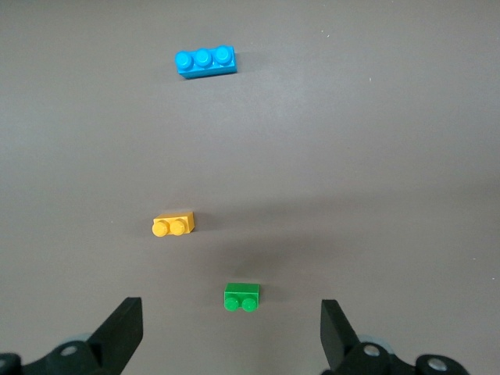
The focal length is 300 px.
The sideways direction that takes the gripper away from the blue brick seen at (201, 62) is right.
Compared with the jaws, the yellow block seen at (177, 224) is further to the left in the image.
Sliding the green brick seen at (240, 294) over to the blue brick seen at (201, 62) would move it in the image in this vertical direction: up.
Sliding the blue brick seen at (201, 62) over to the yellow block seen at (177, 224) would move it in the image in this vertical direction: down.
